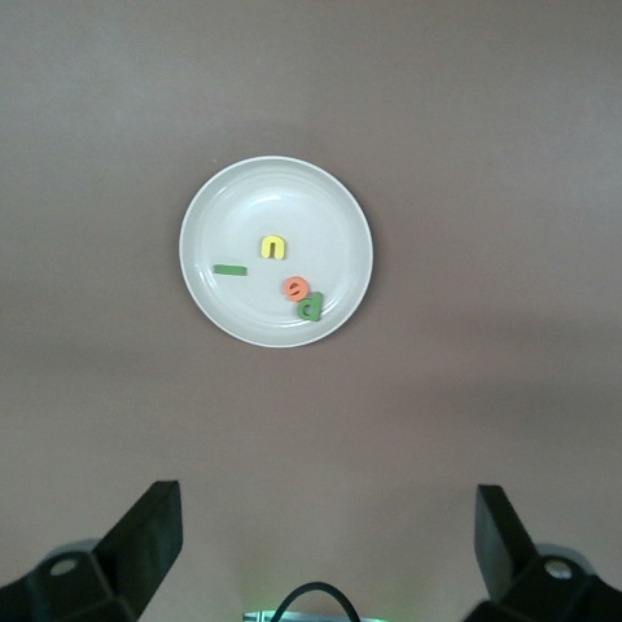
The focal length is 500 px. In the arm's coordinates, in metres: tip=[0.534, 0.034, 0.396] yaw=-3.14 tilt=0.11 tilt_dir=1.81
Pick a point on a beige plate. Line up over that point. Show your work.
Beige plate: pixel (271, 195)
Where the gripper would land: (343, 289)
Gap right in the picture ≈ -0.073 m
Gap up in the picture ≈ 0.100 m
Picture right, in the arm's axes = (cos(yaw), sin(yaw)) = (cos(-3.14), sin(-3.14)) = (-1.000, -0.002)
Picture up, in the arm's axes = (-sin(yaw), cos(yaw)) = (0.002, -1.000)
Move = gap right · picture right + gap up · picture up = -0.073 · (-1.000, -0.002) + 0.100 · (0.002, -1.000) = (0.073, -0.100) m
Goal = tip + move = (0.534, 0.034) + (0.073, -0.100) = (0.607, -0.066) m
Length of the move = √(0.073² + (-0.100)²) = 0.124 m
Lined up to begin with (within 0.02 m)? 0.124 ≥ 0.02, so no
